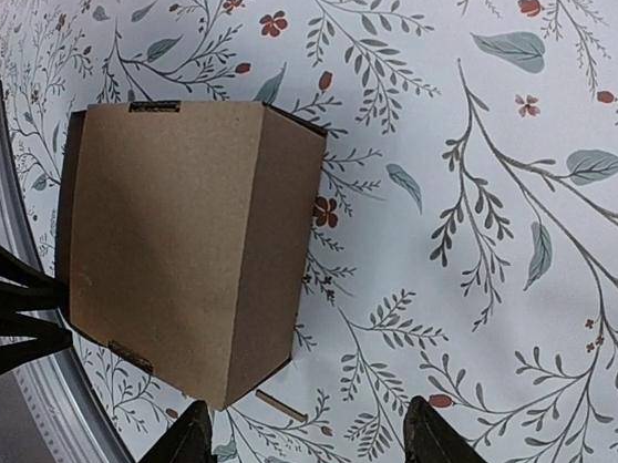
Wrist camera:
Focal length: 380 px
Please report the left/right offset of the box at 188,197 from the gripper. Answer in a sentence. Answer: To be in line with the box at 188,197, the fingertips should slide 4.1 centimeters to the left.
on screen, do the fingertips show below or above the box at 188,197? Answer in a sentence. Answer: In the frame, the fingertips are below the box at 188,197.
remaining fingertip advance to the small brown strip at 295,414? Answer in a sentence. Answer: Along where the gripper points, the separation between its tips and the small brown strip at 295,414 is 6.0 centimeters.
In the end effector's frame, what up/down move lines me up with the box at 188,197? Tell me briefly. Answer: You'd move 4.2 centimeters up.
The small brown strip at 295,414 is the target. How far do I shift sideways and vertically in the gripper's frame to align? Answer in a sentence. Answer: Move the gripper 0.5 centimeters to the left and 7.9 centimeters down.
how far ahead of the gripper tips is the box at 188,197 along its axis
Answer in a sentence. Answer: The box at 188,197 lies ahead of the gripper tips, along the gripper axis, by 5.8 centimeters.
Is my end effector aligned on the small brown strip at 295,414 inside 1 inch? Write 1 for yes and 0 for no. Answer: 0
